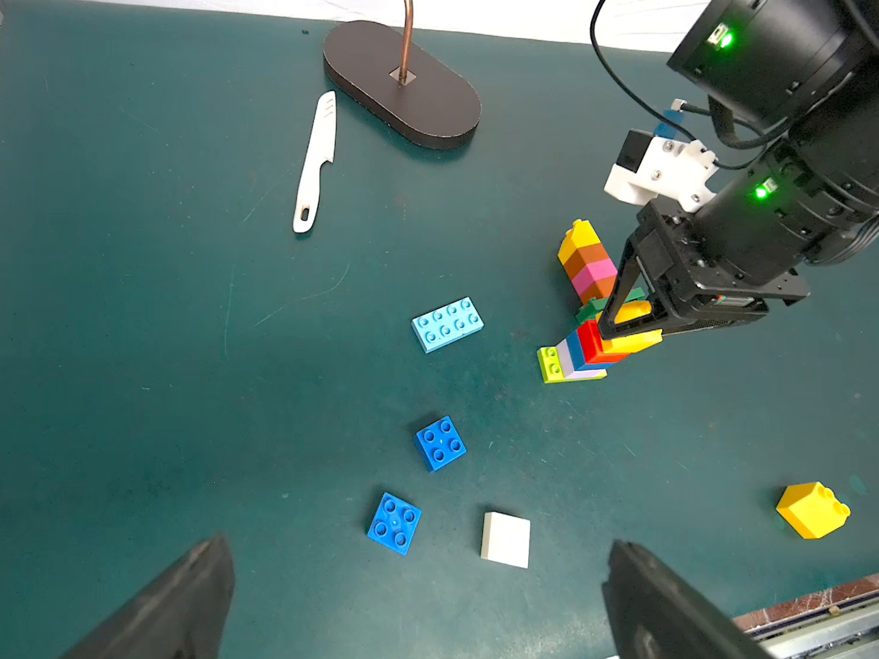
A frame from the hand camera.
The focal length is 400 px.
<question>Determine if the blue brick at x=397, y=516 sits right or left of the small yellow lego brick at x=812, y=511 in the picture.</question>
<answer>left</answer>
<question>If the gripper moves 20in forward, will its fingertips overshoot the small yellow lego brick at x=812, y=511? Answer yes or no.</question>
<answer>yes</answer>
